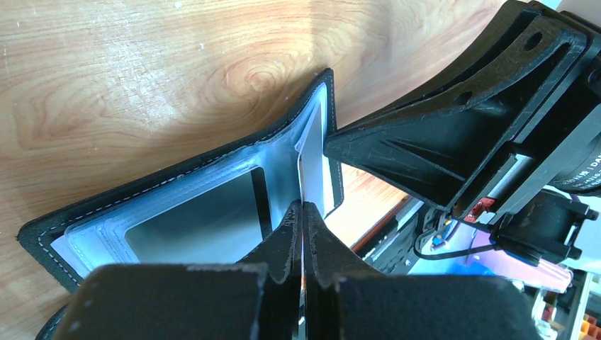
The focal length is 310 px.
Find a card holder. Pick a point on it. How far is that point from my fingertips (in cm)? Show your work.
Where the fingertips would meet: pixel (303, 209), depth: about 14.9 cm
Card holder: pixel (193, 214), depth: about 13.6 cm
Ahead = object depth - fingertip depth = 13.6 - 14.9 = -1.3 cm
Right of the fingertips: about -4.9 cm
Down from the fingertips: about 0.1 cm
Straight-line distance = sqrt(ahead^2 + right^2 + down^2) = sqrt((-1.3)^2 + (-4.9)^2 + 0.1^2) = 5.1 cm
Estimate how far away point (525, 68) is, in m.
0.120
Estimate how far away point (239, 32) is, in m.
0.130
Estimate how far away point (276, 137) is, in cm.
15.4
